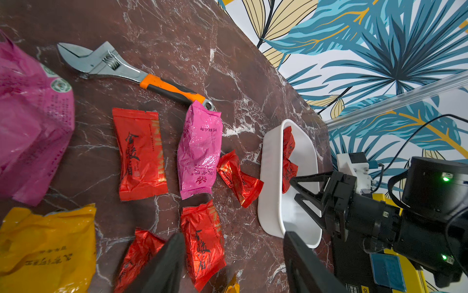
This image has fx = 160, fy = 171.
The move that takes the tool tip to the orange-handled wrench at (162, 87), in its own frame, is 11 centimetres left, 5 centimetres up and 19 centimetres forward.
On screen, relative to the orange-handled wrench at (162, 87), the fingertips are lower.
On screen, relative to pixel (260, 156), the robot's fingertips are lower.
